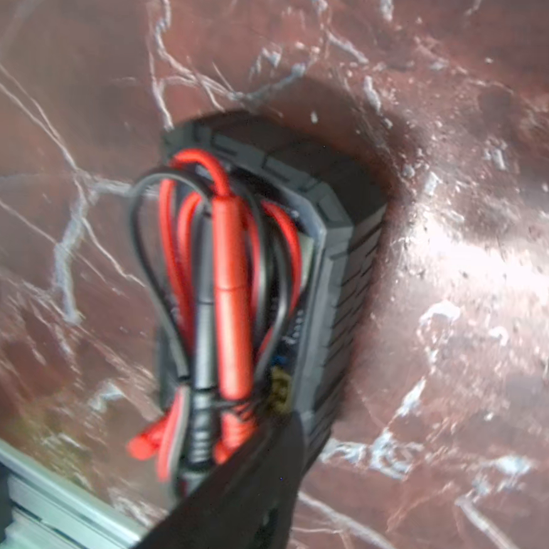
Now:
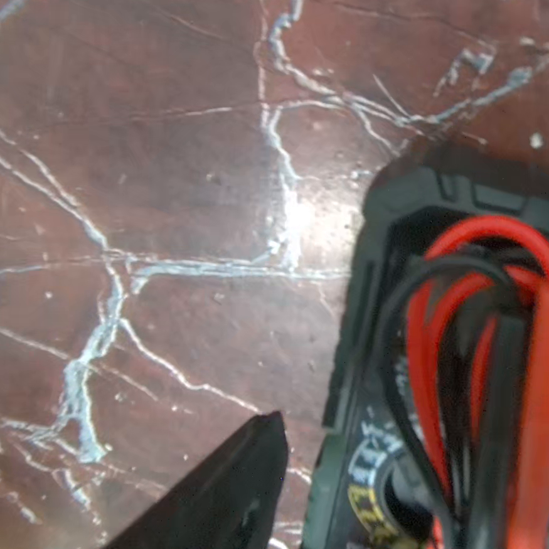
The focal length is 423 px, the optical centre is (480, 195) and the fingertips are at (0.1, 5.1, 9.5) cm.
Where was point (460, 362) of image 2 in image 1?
[191, 248]
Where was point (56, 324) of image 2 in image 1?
[49, 217]
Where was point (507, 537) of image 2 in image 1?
[218, 371]
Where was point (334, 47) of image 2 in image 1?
[189, 42]
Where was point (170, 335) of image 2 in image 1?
[110, 234]
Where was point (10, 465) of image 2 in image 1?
[27, 316]
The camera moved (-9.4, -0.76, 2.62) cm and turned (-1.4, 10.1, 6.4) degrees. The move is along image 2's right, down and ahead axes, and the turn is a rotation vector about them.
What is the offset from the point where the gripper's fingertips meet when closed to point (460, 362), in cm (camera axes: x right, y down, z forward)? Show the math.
Match in image 1: (191, 248)
Lens distortion: small
Without the rotation = (191, 248) rotated by (1.4, -10.1, -6.4) degrees = (76, 286)
Disparity in x = 76 - 460 = -384 px
Pixels from centre = 76 - 480 = -404 px
Depth = (focal length × move right - pixels from centre × move ahead) / disparity = (423 × (-9.4) - (-404) × 2.62) / (-384) = (-3976.2 - (-1058.48)) / (-384) = -2917.72 / (-384) = 7.6 cm
Right of the camera ≈ -0.4 cm
Down from the camera ≈ 2.8 cm
From the fingertips = (right, down, depth) - fingertips = (-0.4, 2.8, 7.6) - (0.1, 5.1, 9.5) = (-0.5, -2.3, -1.9) cm
Between the fingers? no
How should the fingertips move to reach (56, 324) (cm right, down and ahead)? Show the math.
Match in image 1: (49, 217)
Lens distortion: small
Without the rotation = (49, 217) rotated by (1.4, -10.1, -6.4) degrees = (-130, 275)
Disparity in x = -130 - 56 = -186 px
Pixels from centre = -130 - 480 = -610 px
Depth = (focal length × move right - pixels from centre × move ahead) / disparity = (423 × (-9.4) - (-610) × 2.62) / (-186) = (-3976.2 - (-1598.2)) / (-186) = -2378 / (-186) = 12.8 cm
Right of the camera ≈ -12.8 cm
Down from the camera ≈ 3.7 cm
From the fingertips = (right, down, depth) - fingertips = (-12.8, 3.7, 12.8) - (0.1, 5.1, 9.5) = (-12.9, -1.4, 3.3) cm
Between the fingers? no
